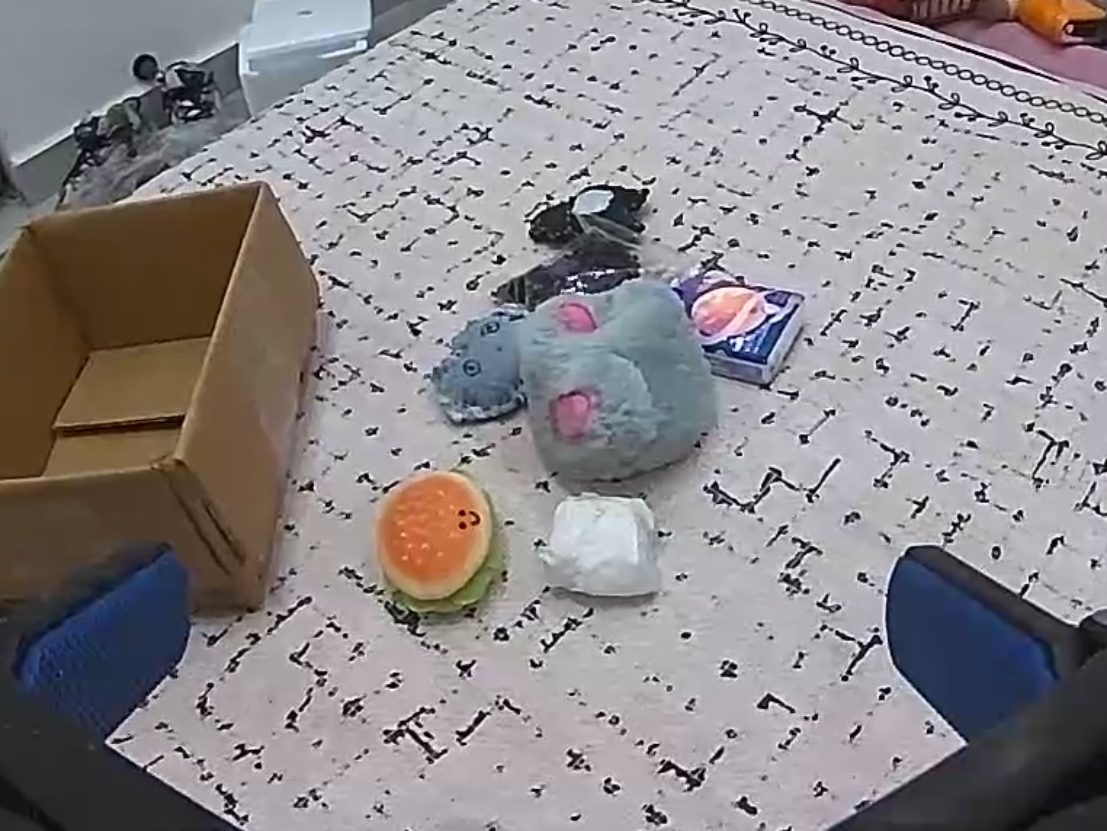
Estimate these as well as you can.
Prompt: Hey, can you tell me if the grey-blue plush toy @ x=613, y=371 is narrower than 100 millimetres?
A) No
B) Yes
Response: B

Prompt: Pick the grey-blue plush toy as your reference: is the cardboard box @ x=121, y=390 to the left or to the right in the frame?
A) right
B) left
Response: B

